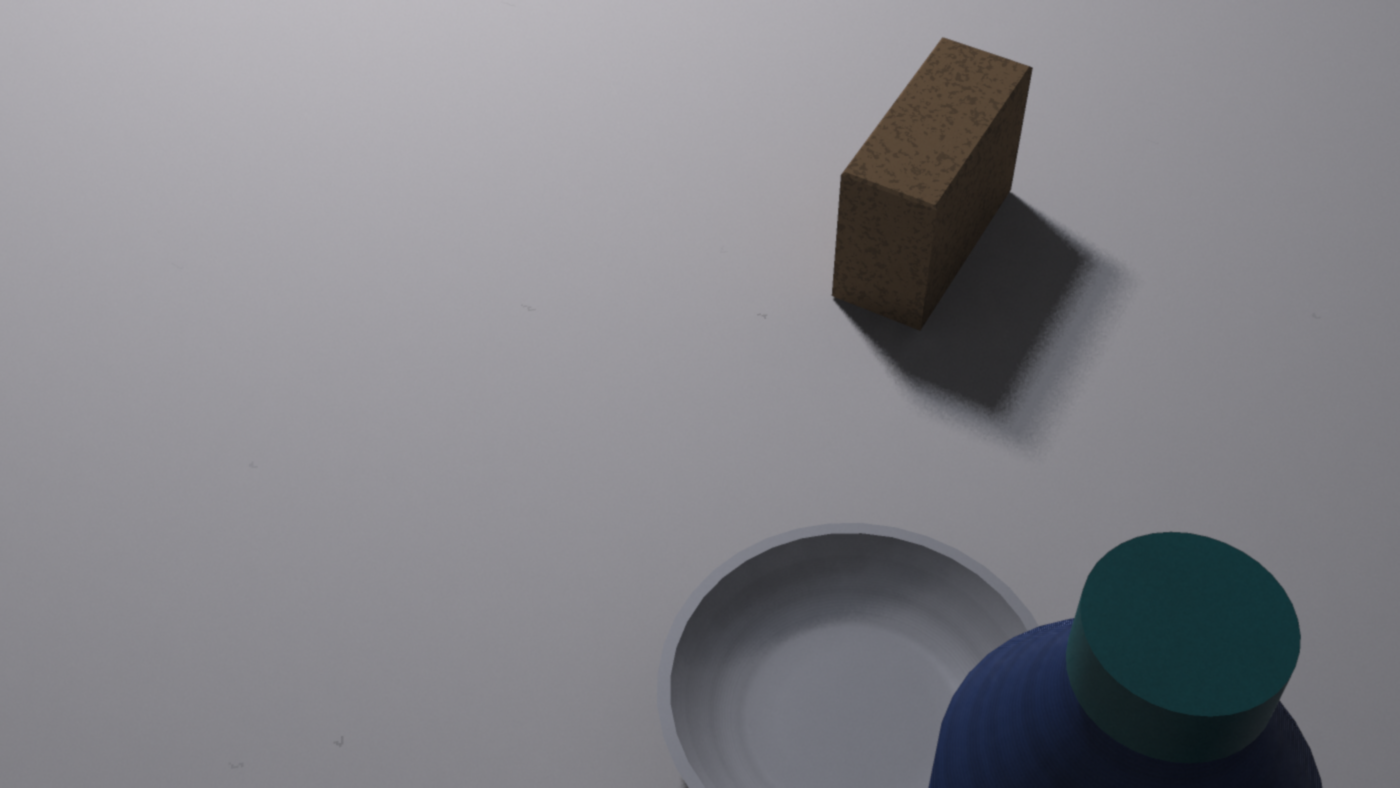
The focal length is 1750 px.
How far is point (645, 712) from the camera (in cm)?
40.7
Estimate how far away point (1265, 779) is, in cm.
25.5
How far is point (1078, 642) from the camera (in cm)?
24.5
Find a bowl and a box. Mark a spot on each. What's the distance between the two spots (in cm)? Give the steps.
Bowl: at (827, 658), depth ≈ 41.2 cm
Box: at (929, 182), depth ≈ 45.2 cm
Offset across the image ≈ 12.0 cm
Depth offset = 45.2 - 41.2 = 4.0 cm
Distance = √(offset across the image² + depth offset²) = √(12.0² + 4.0²) = 12.6 cm
